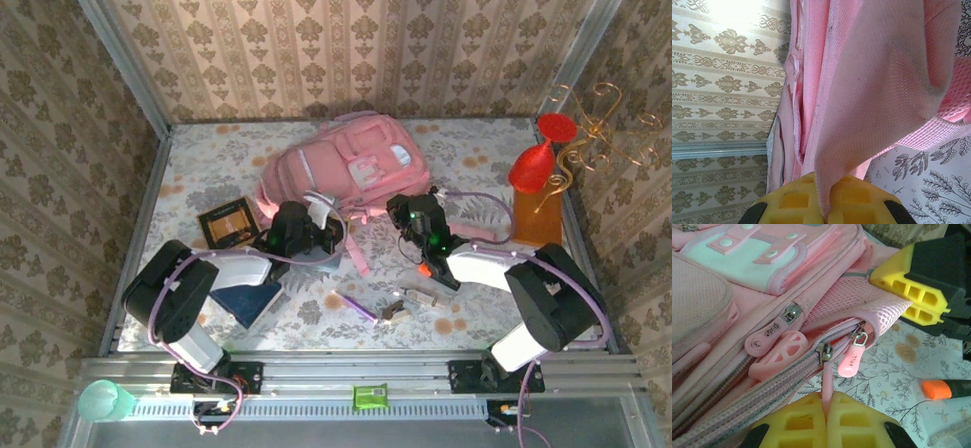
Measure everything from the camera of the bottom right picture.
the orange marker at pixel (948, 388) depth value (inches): 9.8
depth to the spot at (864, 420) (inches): 2.7
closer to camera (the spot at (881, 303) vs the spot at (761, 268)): spot at (881, 303)
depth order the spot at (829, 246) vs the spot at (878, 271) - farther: spot at (829, 246)
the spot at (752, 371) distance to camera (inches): 3.8
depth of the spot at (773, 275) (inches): 5.8
